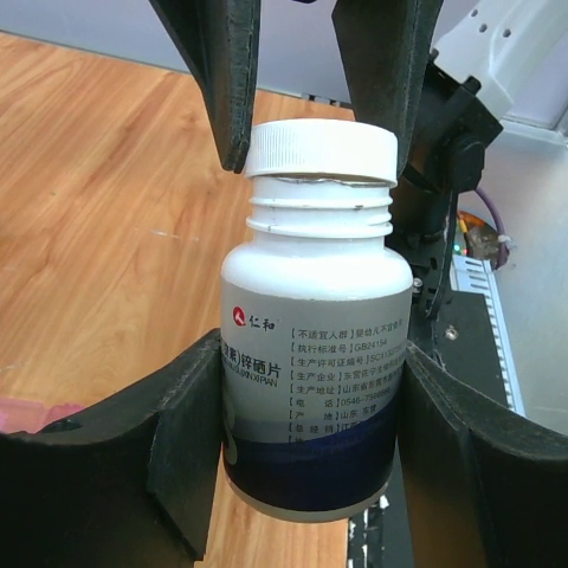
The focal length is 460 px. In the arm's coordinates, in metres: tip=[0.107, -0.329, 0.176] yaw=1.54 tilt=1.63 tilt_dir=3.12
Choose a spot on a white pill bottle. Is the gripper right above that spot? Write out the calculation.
White pill bottle: at (314, 355)
Going straight down, the gripper lands at: (312, 345)
Error right in the image ≈ -0.004 m
Error up in the image ≈ -0.029 m
Image right, in the arm's axes = (cos(yaw), sin(yaw)) = (cos(1.54), sin(1.54)) = (0.031, 1.000)
Image up, in the arm's axes = (-sin(yaw), cos(yaw)) = (-1.000, 0.031)
Move = error right · image right + error up · image up = -0.004 · (0.031, 1.000) + (-0.029) · (-1.000, 0.031) = (0.029, -0.005) m
New position = tip + move = (0.107, -0.329) + (0.029, -0.005) = (0.136, -0.334) m
Length of the move = √(0.029² + (-0.005)²) = 0.029 m
Lined up (within 0.02 m)? 0.029 ≥ 0.02, so no
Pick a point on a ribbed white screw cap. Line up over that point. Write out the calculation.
Ribbed white screw cap: at (322, 148)
Going straight down, the gripper lands at: (312, 345)
Error right in the image ≈ -0.008 m (measured parallel to the ground, though from here the point appears right of the landing spot)
Error up in the image ≈ 0.001 m
Image right, in the arm's axes = (cos(yaw), sin(yaw)) = (cos(1.54), sin(1.54)) = (0.031, 1.000)
Image up, in the arm's axes = (-sin(yaw), cos(yaw)) = (-1.000, 0.031)
Move = error right · image right + error up · image up = -0.008 · (0.031, 1.000) + 0.001 · (-1.000, 0.031) = (-0.001, -0.008) m
New position = tip + move = (0.107, -0.329) + (-0.001, -0.008) = (0.106, -0.337) m
Length of the move = √((-0.001)² + (-0.008)²) = 0.008 m
Lined up already (within 0.02 m)? 0.008 < 0.02, so yes
